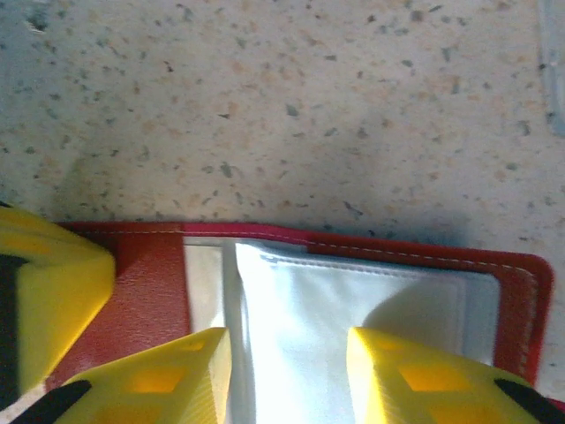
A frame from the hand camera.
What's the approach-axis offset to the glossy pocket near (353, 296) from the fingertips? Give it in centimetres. Around 1.7 centimetres to go.
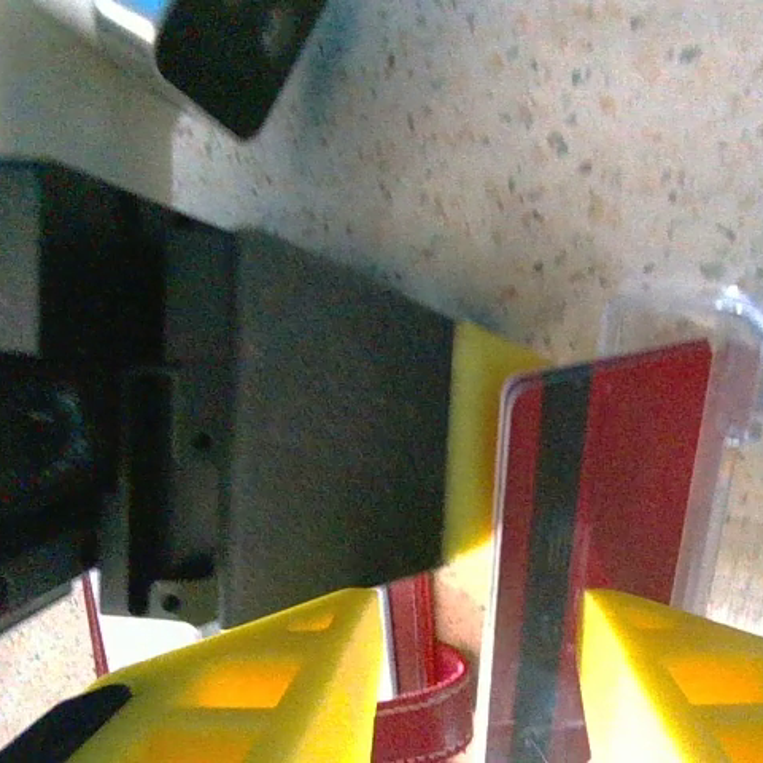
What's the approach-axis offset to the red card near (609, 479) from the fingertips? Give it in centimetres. Around 1.2 centimetres to go.
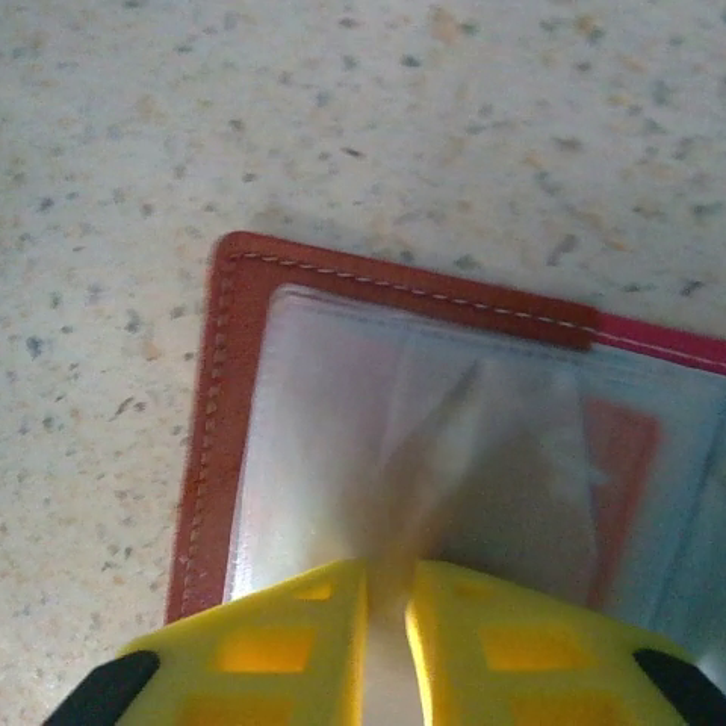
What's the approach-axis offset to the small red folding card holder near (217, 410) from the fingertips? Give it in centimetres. Around 2.0 centimetres to go.
